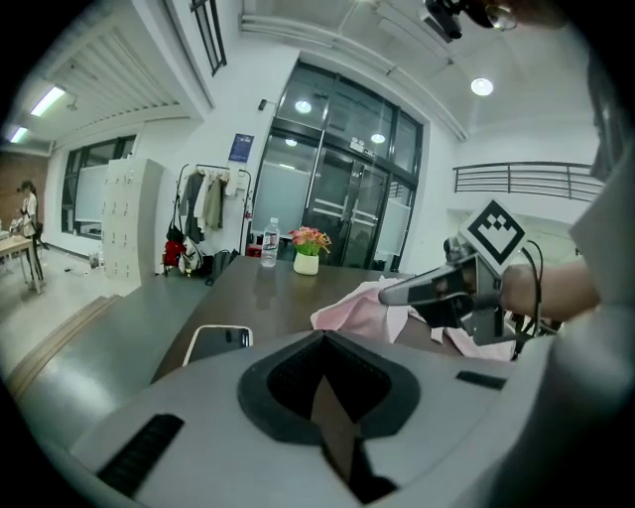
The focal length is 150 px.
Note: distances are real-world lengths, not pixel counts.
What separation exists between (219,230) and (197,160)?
1.16 m

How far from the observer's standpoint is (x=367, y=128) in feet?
8.62

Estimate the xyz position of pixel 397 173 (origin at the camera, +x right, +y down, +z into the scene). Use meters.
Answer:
(1.725, -1.873, 2.920)

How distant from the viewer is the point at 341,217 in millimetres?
2871

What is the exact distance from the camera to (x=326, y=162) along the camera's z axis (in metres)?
2.53

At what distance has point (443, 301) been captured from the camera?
0.15 metres

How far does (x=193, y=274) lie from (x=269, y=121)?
8.729ft

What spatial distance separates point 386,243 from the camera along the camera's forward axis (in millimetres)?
3411

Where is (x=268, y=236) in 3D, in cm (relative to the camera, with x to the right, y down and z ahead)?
(-20.7, -7.7, 57.3)

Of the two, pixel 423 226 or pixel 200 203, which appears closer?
pixel 200 203

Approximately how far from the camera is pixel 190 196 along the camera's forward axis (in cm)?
145.9

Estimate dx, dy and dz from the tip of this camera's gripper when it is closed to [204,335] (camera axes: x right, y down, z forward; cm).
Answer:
(-16.7, 5.7, 5.2)

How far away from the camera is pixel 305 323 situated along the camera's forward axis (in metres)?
0.29

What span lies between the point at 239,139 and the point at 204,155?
58.0 centimetres

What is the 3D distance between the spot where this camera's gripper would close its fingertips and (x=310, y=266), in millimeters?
498

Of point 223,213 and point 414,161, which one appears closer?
point 223,213

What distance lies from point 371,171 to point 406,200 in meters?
1.26

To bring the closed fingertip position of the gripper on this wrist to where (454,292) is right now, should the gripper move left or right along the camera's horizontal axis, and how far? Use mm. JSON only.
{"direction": "right", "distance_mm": 140}

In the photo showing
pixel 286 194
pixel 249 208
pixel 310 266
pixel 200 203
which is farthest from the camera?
pixel 286 194

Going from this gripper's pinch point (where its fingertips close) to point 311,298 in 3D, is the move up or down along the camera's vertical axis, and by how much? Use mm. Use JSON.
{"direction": "down", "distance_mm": 66}

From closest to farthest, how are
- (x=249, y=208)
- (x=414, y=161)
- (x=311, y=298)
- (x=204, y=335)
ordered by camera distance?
(x=204, y=335)
(x=311, y=298)
(x=249, y=208)
(x=414, y=161)

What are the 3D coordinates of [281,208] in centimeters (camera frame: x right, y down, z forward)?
(-70.0, -84.2, 255.8)

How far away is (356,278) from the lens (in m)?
0.70

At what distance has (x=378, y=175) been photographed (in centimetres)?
287.6

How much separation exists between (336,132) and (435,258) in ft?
13.10

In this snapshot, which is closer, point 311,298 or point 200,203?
point 311,298

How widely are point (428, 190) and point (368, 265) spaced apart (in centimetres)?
236.4
